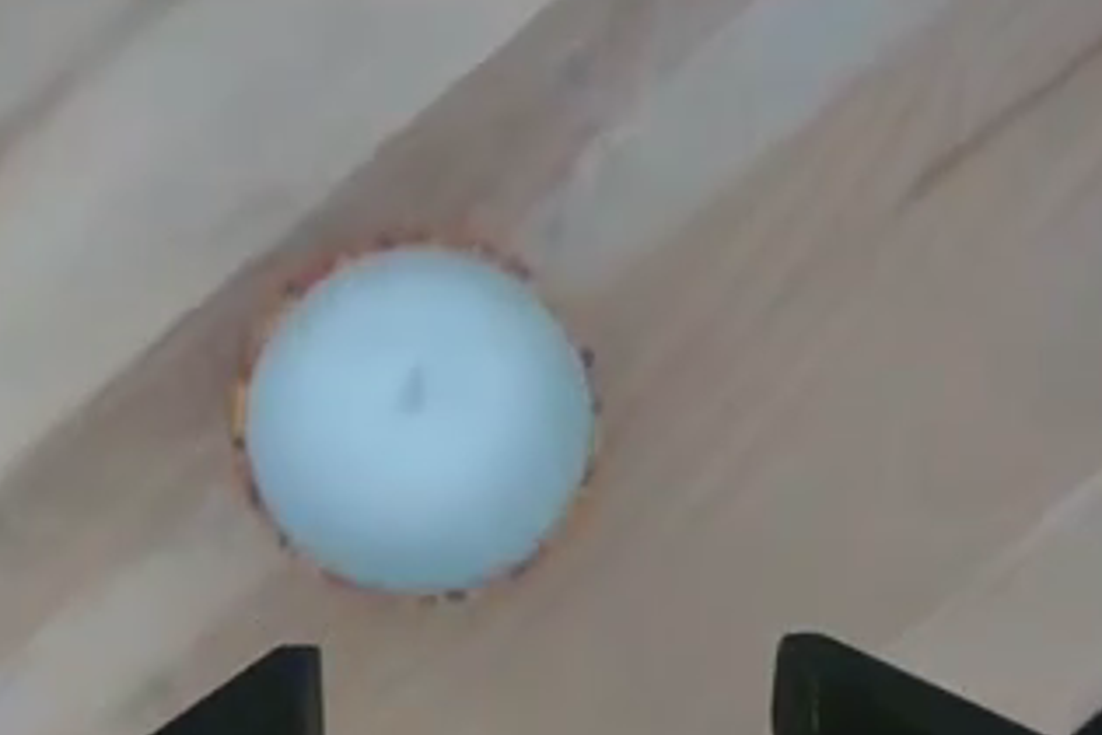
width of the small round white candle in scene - 5.6 cm.
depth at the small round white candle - 18.7 cm.
